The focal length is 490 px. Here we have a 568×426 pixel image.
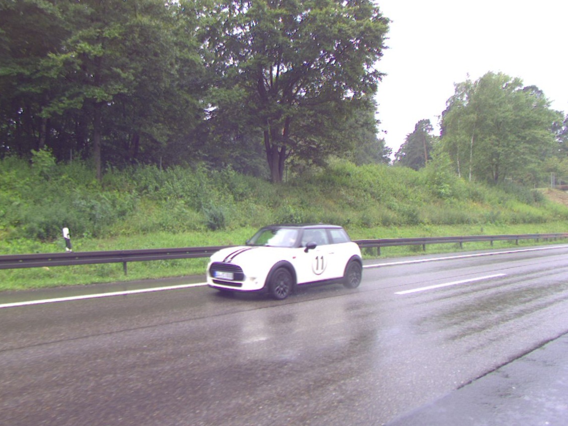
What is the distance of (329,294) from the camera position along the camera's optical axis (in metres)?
9.94

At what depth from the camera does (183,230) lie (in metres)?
17.1

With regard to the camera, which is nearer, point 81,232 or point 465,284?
point 465,284

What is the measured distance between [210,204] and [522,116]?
4384 cm

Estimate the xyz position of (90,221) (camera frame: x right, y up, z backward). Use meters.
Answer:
(-5.87, -0.26, -14.26)

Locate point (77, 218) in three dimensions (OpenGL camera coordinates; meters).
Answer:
(-6.30, -0.17, -14.29)

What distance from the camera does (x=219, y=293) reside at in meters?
9.66

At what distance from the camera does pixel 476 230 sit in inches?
1294

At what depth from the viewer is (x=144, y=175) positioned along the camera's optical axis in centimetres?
2011

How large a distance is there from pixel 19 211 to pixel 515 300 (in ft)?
41.0

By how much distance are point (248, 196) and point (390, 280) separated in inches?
491

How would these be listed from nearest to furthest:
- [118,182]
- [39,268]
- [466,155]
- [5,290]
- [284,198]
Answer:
[5,290] < [39,268] < [118,182] < [284,198] < [466,155]

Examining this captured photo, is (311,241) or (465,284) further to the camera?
(465,284)

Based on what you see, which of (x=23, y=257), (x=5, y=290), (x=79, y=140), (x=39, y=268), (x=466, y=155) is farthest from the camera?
(x=466, y=155)

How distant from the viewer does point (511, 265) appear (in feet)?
57.2

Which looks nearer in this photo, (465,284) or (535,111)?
(465,284)

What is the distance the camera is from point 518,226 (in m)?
39.0

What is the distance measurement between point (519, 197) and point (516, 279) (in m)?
38.6

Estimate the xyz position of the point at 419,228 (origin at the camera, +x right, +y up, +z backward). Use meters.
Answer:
(7.25, -0.81, -28.43)

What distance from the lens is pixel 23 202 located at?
47.6 ft

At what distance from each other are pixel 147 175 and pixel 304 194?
8.95 meters

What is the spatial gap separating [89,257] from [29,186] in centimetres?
588

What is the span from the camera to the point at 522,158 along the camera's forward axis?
5089cm
